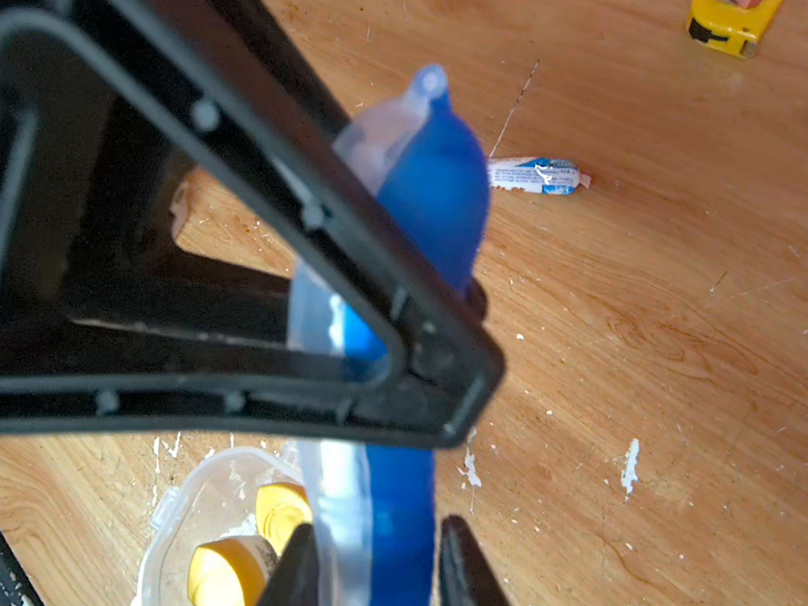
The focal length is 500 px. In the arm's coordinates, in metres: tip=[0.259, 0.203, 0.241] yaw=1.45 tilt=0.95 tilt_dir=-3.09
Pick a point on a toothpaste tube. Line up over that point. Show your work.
Toothpaste tube: at (540, 175)
Going straight down, the gripper lands at: (385, 547)
Gap right in the image: about 0.064 m
Gap up in the image: about 0.214 m
Image right, in the arm's axes = (cos(yaw), sin(yaw)) = (cos(1.45), sin(1.45)) = (0.121, 0.993)
Image up, in the arm's axes = (-sin(yaw), cos(yaw)) = (-0.993, 0.121)
Move = gap right * image right + gap up * image up = 0.064 * (0.121, 0.993) + 0.214 * (-0.993, 0.121) = (-0.205, 0.089) m
New position = tip + move = (0.259, 0.203) + (-0.205, 0.089) = (0.054, 0.292) m
Length of the move = sqrt((-0.205)^2 + 0.089^2) = 0.223 m
Lined up already (within 0.02 m)? 0.223 >= 0.02, so no
